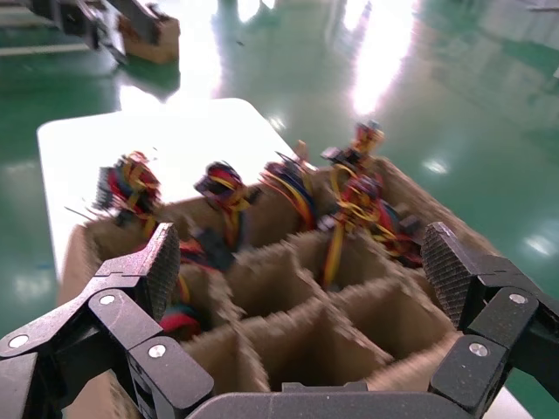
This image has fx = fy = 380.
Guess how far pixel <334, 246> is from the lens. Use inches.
Depth: 17.8 in.
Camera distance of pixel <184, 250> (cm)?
Its depth is about 37.6 cm.
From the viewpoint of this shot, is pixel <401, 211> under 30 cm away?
nope
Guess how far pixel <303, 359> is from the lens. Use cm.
Depth: 40.2 cm.
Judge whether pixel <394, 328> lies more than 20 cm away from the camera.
yep
